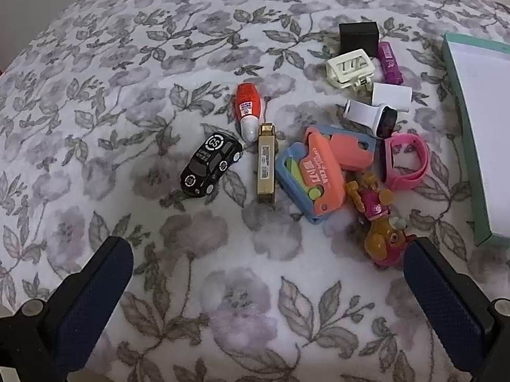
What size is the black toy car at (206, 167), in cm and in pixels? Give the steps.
True span ≈ 7.2 cm
Opposite edges: (186, 193), (232, 137)
Apparent span = √((232 − 186)² + (193 − 137)²) = 72 px
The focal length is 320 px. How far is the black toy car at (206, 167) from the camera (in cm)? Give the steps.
Distance = focal length × true span ÷ apparent span = 320 × 7.2 ÷ 72 = 32.0 cm
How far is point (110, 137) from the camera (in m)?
0.370
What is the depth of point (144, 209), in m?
0.304
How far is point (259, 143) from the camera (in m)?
0.312
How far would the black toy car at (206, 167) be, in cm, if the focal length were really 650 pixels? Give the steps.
Distance = focal length × true span ÷ apparent span = 650 × 7.2 ÷ 72 = 65.0 cm
